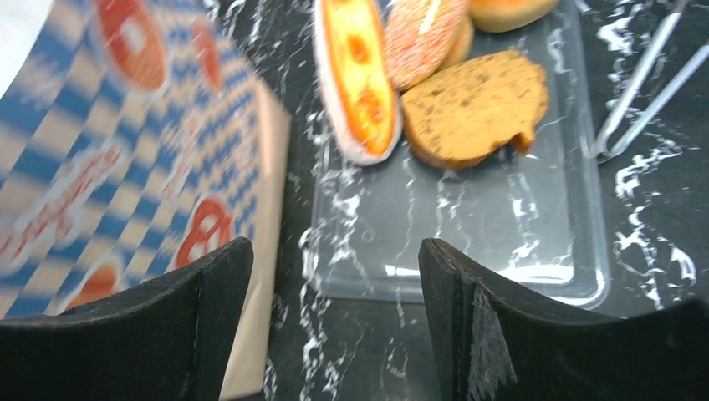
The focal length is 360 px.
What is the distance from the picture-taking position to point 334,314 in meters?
0.332

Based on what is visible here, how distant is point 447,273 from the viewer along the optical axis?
0.109 m

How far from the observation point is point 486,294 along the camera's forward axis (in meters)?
0.086

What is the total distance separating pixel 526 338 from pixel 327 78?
0.320 metres

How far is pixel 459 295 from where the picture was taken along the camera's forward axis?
9.9 centimetres

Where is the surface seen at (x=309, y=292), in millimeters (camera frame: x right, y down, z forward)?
(-43, 84, 343)

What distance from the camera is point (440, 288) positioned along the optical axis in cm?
11.9

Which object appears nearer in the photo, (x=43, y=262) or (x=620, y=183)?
(x=43, y=262)

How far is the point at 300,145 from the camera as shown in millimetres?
391

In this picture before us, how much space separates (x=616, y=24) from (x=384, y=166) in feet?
0.866

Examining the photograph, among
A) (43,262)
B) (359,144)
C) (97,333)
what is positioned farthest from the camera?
(359,144)

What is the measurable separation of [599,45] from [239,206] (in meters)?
0.369

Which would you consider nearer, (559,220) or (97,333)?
(97,333)

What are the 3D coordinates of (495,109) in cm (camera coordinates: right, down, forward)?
(11.7, -7.8, 30.0)

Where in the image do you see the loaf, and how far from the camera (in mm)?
[355,75], 335 mm

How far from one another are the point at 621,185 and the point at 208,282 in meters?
0.340

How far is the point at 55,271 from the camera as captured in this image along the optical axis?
167 millimetres

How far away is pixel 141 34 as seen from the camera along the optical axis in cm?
19.7
